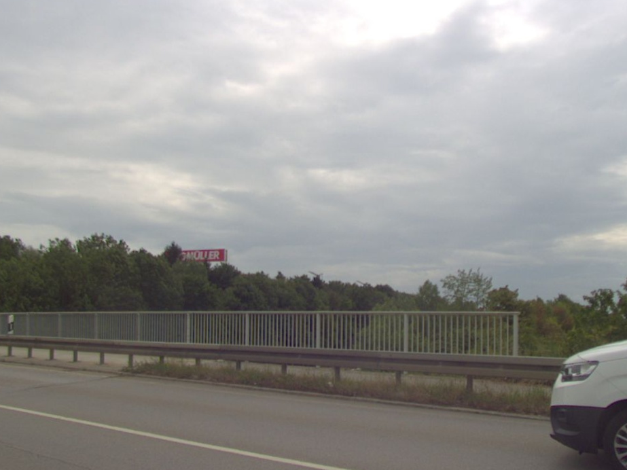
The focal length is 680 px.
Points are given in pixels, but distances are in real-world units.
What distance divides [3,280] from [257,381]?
60.4 m

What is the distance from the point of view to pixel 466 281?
44.6 m

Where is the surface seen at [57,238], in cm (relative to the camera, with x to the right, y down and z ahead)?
(-3000, 43, 8003)

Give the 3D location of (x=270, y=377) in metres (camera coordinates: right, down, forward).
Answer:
(-0.80, 2.60, 12.48)

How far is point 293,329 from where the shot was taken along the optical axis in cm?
1648

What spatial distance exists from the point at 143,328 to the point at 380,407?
12.4 m

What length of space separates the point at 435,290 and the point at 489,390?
34.5 meters

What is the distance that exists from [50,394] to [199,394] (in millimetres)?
2735

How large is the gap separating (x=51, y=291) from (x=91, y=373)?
60.0 meters

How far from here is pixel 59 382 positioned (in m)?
13.4

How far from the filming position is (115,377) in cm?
1422

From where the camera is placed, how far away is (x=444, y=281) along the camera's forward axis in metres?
45.0

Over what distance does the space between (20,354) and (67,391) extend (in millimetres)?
10430

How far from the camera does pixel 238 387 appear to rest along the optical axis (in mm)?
12393

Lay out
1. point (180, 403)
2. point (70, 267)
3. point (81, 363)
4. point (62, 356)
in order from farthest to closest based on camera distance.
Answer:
point (70, 267)
point (62, 356)
point (81, 363)
point (180, 403)

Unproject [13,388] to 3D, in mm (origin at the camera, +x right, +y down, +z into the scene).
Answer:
(-5692, 2828, 12713)

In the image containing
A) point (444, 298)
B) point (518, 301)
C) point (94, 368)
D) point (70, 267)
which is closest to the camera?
point (94, 368)

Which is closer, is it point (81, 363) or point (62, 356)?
point (81, 363)

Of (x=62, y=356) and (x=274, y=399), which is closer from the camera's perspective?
(x=274, y=399)

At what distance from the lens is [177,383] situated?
13171 millimetres

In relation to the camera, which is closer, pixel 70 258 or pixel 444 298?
pixel 444 298

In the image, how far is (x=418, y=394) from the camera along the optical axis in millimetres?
10325

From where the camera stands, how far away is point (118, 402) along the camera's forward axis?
35.2 feet
